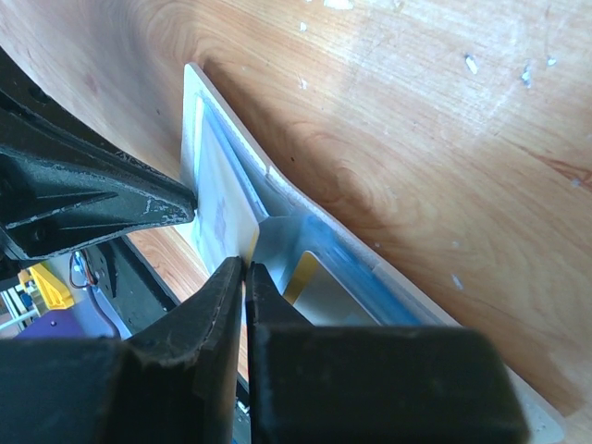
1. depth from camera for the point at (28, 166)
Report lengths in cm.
15.1 cm.
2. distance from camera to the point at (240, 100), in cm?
14.3 cm.
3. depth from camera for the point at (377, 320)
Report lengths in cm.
12.0 cm.
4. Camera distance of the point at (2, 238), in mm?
160 mm.
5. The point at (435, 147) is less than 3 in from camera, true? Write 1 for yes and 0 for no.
0
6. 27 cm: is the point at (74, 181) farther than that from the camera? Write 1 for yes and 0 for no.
0
